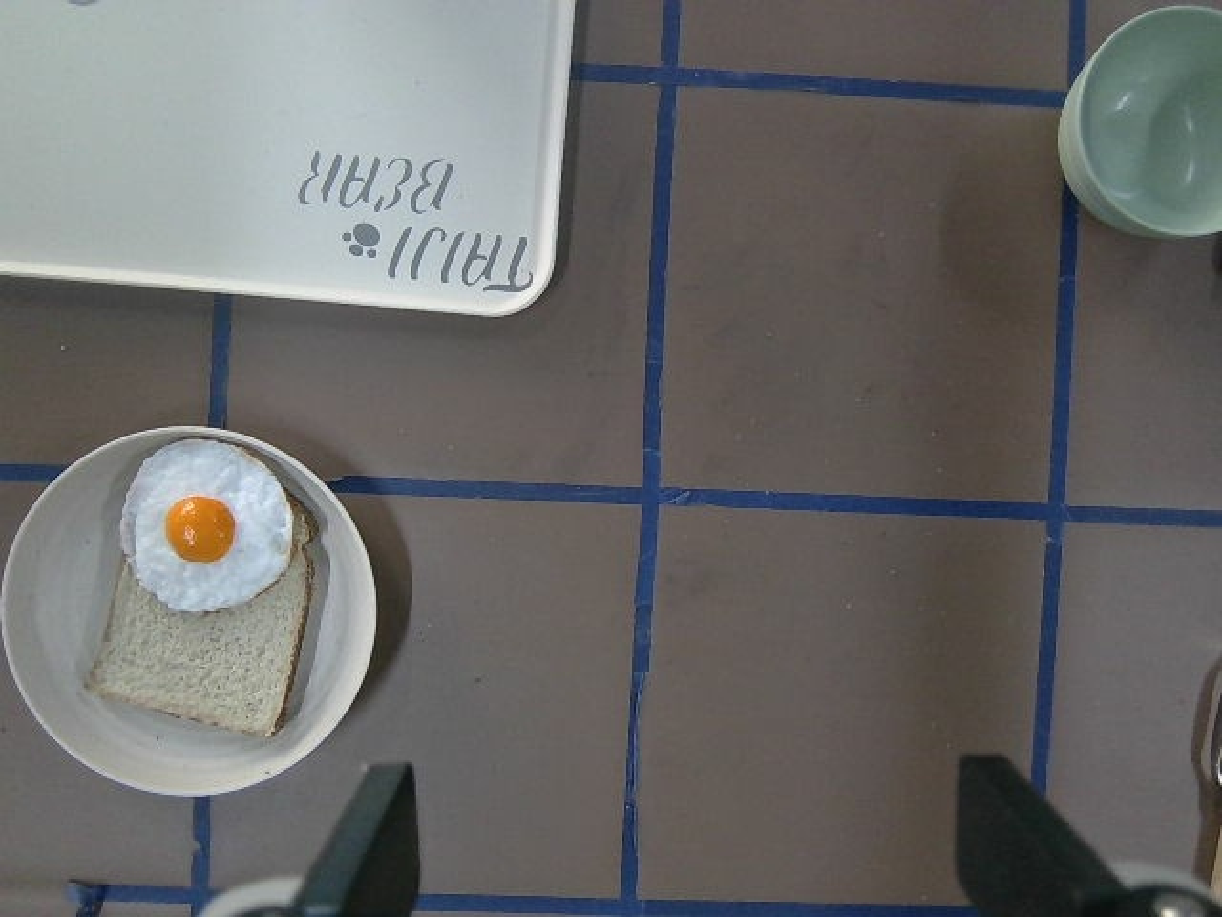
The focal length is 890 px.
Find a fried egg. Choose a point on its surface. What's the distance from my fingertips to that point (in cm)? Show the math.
Where the fingertips would meet: pixel (680, 778), depth ≈ 16.0 cm
Fried egg: pixel (205, 526), depth ≈ 46.8 cm
Ahead = object depth - fingertip depth = 46.8 - 16.0 = 30.8 cm
Right of the fingertips ≈ -22.8 cm
Down from the fingertips ≈ -2.2 cm
Total distance = sqrt(ahead^2 + right^2 + down^2) = sqrt(30.8^2 + (-22.8)^2 + (-2.2)^2) = 38.4 cm
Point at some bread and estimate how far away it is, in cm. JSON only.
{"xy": [210, 667], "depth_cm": 48.4}
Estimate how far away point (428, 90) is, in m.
0.496
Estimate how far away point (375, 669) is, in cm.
50.7
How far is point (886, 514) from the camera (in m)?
0.514
